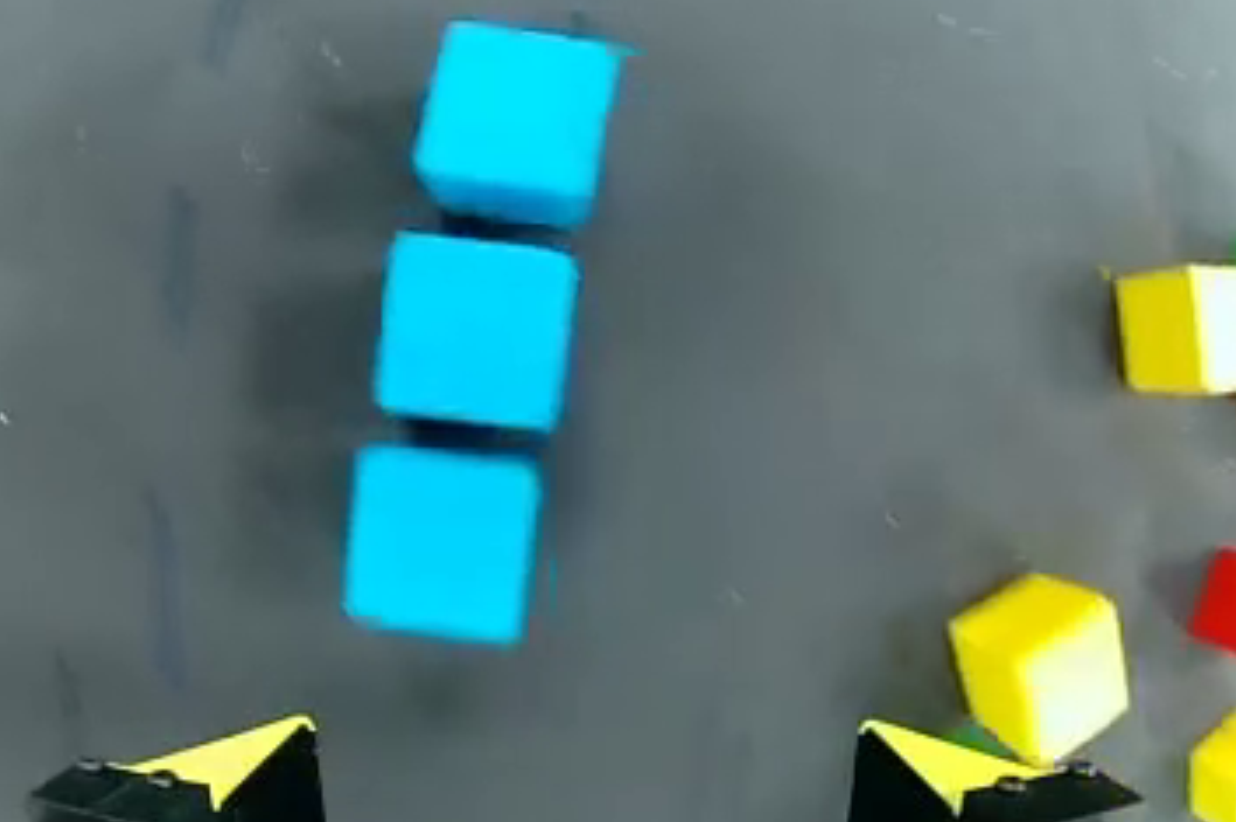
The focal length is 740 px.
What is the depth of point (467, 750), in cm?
15.7
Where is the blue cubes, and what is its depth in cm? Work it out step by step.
Position in the image: (477, 334)
Endpoints: (383, 323), (568, 343)
Size in the image = √((568 - 383)² + (343 - 323)²) = 186 px
Physical size ≈ 3.1 cm
Depth = focal length · physical size / size in the image = 740 · 3.1 / 186 = 12.3 cm
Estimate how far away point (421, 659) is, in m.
0.154
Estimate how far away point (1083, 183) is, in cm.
15.3
